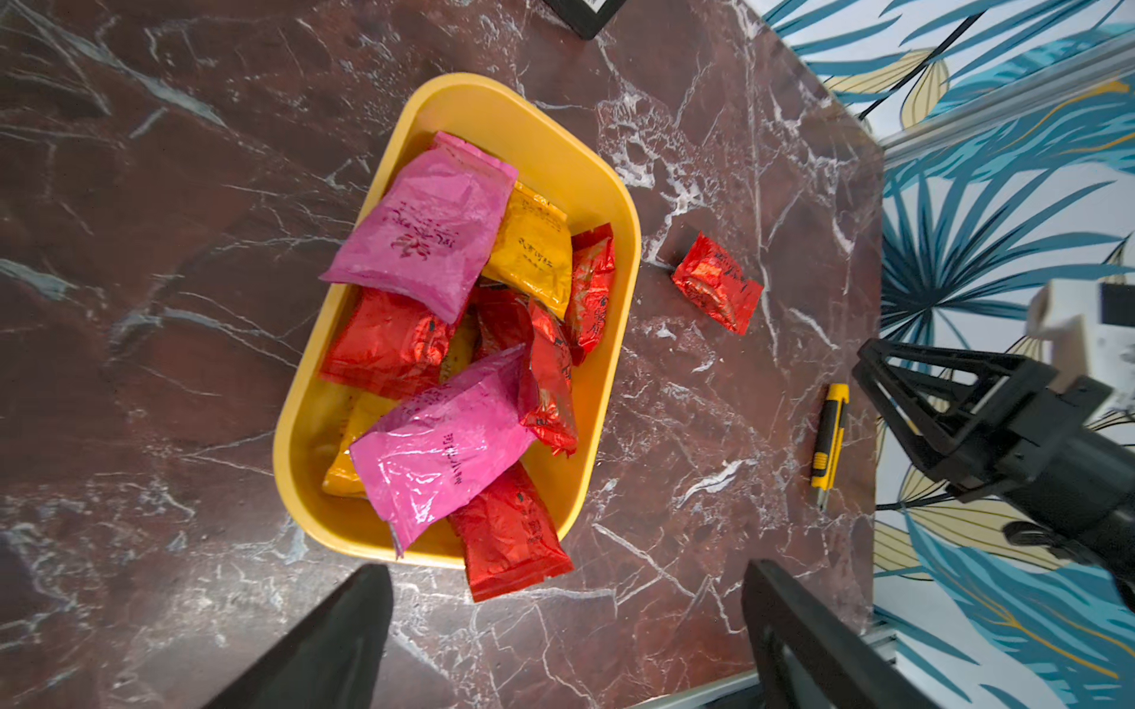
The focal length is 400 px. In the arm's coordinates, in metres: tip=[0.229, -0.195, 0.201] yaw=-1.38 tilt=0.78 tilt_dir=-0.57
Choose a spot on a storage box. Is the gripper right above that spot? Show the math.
Storage box: at (491, 91)
Spot straight below the gripper: (436, 484)
Gap right in the picture ≈ 0.032 m
Gap up in the picture ≈ 0.199 m
Picture right, in the arm's axes = (cos(yaw), sin(yaw)) = (cos(-1.38), sin(-1.38)) = (0.190, -0.982)
Picture up, in the arm's axes = (-sin(yaw), cos(yaw)) = (0.982, 0.190)
Move = gap right · picture right + gap up · picture up = 0.032 · (0.190, -0.982) + 0.199 · (0.982, 0.190) = (0.201, 0.006) m
Target = tip + move = (0.229, -0.195) + (0.201, 0.006) = (0.430, -0.189) m
Length of the move = √(0.201² + 0.006²) = 0.201 m
Lined up (within 0.02 m)? 0.201 ≥ 0.02, so no
